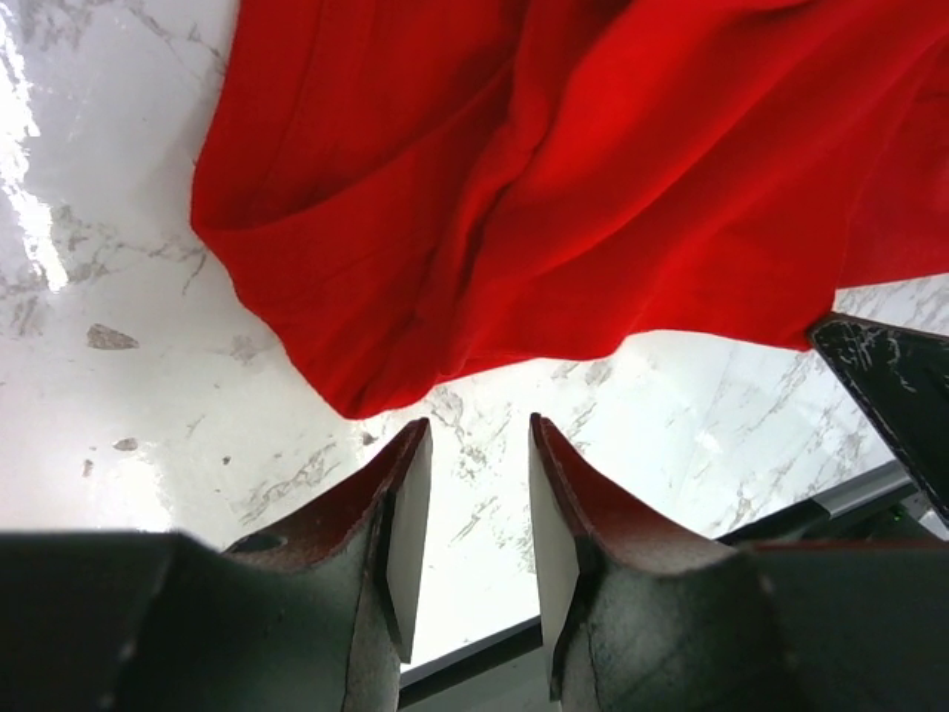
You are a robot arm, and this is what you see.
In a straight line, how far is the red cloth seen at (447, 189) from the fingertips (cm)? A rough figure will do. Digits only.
6
